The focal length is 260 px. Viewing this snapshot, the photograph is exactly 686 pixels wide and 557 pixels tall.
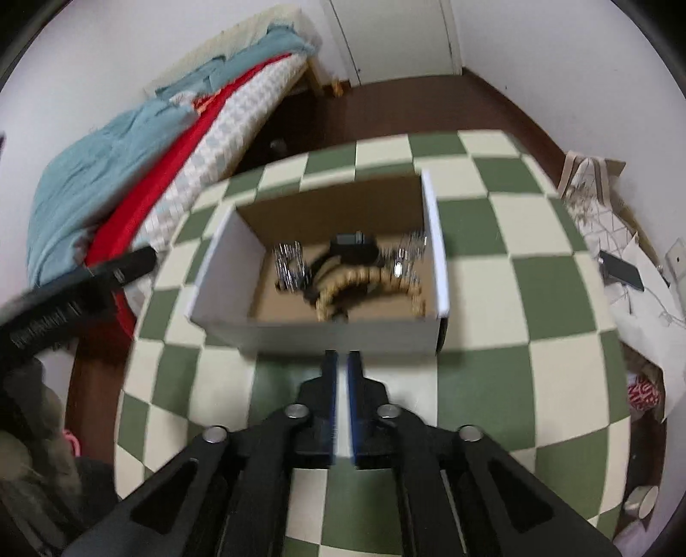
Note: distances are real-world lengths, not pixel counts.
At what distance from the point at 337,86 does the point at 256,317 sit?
2.096 metres

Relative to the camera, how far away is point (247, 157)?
1437 millimetres

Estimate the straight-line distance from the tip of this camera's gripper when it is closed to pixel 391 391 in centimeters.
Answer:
6.9

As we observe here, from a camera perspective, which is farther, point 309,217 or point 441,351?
point 309,217

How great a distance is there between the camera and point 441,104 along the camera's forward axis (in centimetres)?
120.1

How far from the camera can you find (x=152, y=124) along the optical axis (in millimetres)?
539

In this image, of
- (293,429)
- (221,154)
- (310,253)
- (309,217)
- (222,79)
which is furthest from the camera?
(222,79)

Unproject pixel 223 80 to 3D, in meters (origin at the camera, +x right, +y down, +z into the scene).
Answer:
(-0.771, -1.372, 1.178)

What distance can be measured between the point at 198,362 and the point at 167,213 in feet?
1.184

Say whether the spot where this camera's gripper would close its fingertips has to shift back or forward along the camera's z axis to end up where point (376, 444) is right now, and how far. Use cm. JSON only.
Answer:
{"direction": "back", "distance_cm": 6.3}

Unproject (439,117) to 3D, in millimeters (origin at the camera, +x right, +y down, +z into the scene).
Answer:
(525, -933, 1120)

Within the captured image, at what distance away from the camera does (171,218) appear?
434 mm

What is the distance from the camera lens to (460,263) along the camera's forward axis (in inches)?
8.29

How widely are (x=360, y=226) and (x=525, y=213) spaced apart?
0.570ft

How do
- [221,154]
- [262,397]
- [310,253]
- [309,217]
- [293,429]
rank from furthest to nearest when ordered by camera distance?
[221,154]
[310,253]
[309,217]
[262,397]
[293,429]

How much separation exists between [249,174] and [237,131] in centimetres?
38.2

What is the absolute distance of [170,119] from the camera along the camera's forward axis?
57.4 centimetres

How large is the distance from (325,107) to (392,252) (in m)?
1.846

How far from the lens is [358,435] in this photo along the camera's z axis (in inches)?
2.74

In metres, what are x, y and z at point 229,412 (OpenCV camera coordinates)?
(-0.100, 0.108, 0.203)

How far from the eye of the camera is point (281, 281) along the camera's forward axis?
251 mm

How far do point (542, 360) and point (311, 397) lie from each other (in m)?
0.174

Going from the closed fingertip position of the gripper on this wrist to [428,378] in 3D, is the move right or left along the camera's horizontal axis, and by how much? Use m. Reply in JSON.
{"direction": "right", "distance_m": 0.061}

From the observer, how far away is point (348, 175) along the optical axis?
31.3cm

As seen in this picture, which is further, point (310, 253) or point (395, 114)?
point (395, 114)

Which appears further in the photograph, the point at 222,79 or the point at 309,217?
the point at 222,79

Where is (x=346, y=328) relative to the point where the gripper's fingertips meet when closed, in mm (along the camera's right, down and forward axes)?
(2, -16, 18)
